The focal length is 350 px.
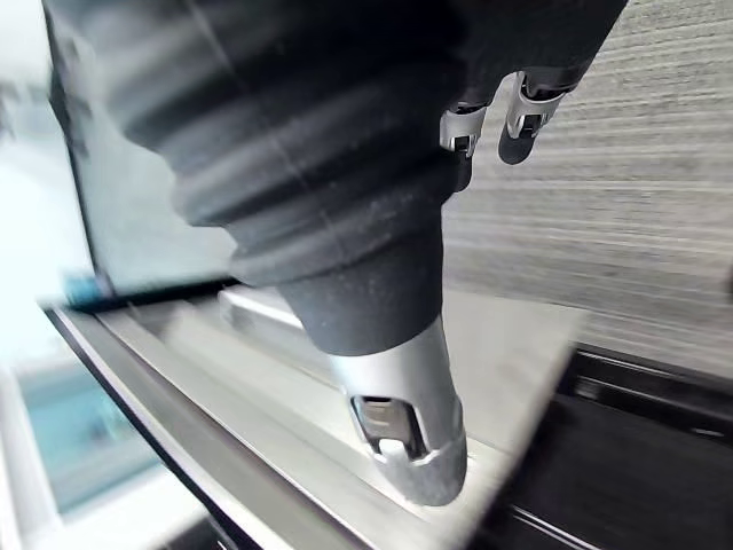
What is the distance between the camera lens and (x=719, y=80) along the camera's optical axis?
1.388 feet

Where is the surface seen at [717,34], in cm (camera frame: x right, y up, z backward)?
(44.8, 31.7, -41.0)

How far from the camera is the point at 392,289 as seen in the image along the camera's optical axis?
0.062 m

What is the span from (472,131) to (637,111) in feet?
1.631

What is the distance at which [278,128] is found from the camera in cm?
4.9

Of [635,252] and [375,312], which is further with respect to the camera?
[635,252]

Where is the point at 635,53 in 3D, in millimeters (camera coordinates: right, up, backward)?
(377, 321, -464)

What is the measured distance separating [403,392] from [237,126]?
57 mm

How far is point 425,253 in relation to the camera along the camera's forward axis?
0.207 feet

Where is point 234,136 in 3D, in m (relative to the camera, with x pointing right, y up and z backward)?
(-0.018, 0.022, -0.049)

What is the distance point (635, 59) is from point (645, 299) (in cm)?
34.8

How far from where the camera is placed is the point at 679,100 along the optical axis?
453 millimetres

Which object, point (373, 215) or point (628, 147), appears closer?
point (373, 215)

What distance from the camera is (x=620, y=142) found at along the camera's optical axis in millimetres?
505

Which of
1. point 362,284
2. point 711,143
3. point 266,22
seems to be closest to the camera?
point 266,22

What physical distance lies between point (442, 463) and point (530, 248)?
62.7 cm

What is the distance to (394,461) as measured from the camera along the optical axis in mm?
81

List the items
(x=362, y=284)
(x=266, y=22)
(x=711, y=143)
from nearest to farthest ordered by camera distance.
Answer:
(x=266, y=22)
(x=362, y=284)
(x=711, y=143)

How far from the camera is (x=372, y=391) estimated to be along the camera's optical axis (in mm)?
72

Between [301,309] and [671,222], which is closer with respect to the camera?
[301,309]

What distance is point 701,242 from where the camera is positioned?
0.490m

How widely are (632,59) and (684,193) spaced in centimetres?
19.9

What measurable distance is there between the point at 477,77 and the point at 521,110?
10.8 centimetres
